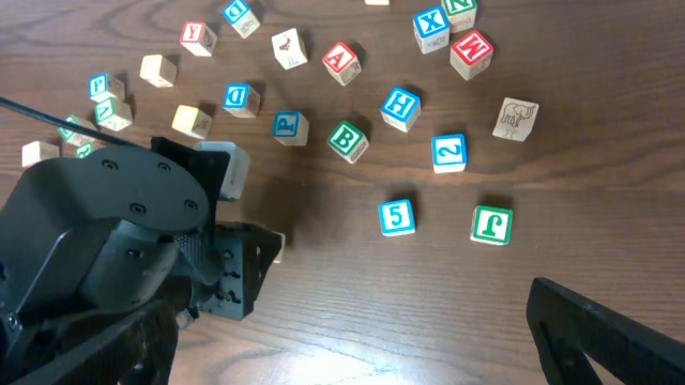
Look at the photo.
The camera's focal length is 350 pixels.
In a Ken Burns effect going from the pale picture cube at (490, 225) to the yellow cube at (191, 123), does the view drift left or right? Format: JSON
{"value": "left"}
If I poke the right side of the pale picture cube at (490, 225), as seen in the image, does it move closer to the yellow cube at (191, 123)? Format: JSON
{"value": "yes"}
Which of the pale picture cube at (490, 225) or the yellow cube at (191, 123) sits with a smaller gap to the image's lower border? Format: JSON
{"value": "the pale picture cube"}
